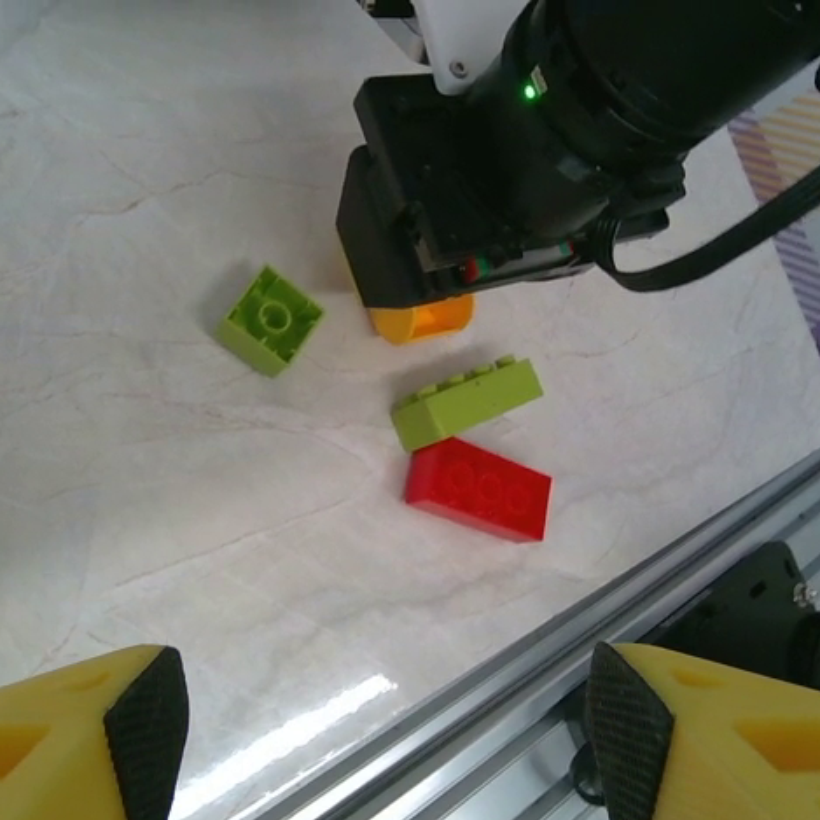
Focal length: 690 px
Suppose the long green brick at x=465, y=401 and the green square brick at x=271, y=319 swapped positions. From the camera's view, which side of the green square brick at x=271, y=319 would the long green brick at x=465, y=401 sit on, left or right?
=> Left
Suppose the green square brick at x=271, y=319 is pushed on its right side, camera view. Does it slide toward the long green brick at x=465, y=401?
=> No
